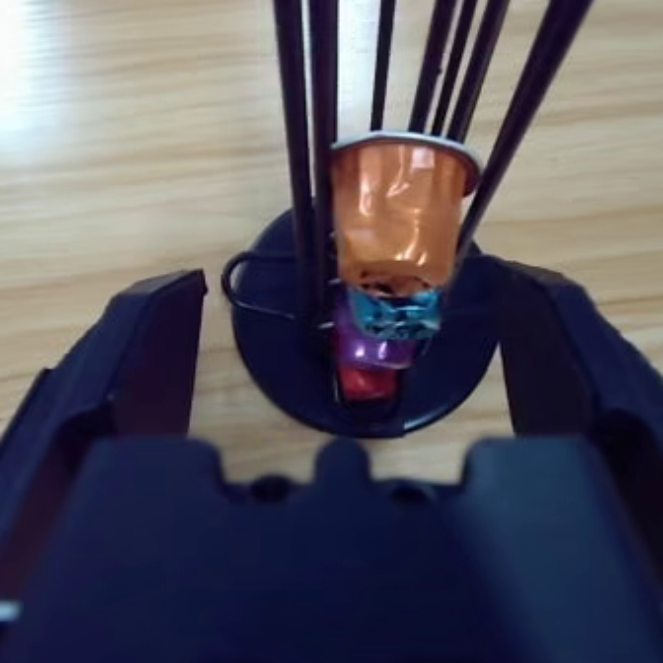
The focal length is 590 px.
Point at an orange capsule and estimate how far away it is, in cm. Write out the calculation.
Location: (399, 184)
Edge pixels: (334, 214), (460, 214)
Size in pixels = 460 − 334 = 126 px
True size ≈ 2.5 cm
Distance = focal length × true size / size in pixels = 590 × 2.5 / 126 = 11.7 cm
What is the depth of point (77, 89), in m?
0.285
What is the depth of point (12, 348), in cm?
23.4
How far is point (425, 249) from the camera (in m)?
0.112
